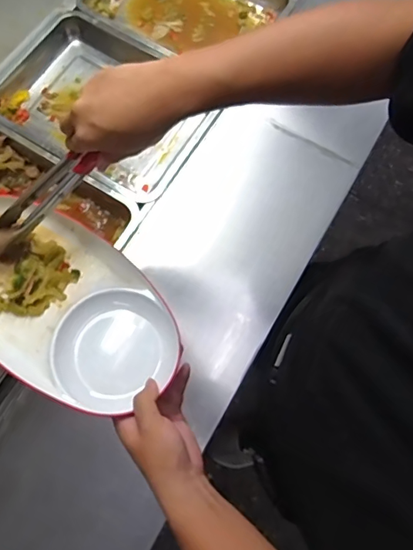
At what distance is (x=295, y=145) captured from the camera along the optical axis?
763 mm

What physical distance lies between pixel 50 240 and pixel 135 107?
0.260 m

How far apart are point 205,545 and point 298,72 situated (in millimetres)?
424

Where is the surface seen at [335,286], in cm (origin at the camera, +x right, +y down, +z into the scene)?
(12.7, 1.0, 46.6)

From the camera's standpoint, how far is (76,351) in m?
0.525

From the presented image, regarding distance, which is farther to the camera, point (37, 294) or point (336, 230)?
point (336, 230)

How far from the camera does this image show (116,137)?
0.415 meters

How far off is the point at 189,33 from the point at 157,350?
64.5cm

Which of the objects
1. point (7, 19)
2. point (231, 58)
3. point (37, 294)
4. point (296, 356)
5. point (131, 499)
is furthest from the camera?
point (7, 19)

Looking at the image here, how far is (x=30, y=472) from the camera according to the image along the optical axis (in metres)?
0.631

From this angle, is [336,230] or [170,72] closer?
[170,72]

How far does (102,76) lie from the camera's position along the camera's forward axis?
403mm

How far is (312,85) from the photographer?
39.6 cm

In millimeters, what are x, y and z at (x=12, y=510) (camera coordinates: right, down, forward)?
(-248, 299, 613)

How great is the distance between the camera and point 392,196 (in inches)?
62.01

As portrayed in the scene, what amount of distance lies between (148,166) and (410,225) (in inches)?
41.18

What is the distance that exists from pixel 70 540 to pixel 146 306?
32.4 cm

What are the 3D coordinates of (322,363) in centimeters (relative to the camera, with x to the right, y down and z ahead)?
(10.1, 7.6, 41.4)

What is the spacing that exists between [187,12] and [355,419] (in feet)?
2.678

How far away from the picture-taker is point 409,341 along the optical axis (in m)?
0.334

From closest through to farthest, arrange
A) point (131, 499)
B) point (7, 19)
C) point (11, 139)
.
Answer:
point (131, 499) < point (11, 139) < point (7, 19)

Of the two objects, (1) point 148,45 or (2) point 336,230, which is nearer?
(1) point 148,45

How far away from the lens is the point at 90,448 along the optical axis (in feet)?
2.132
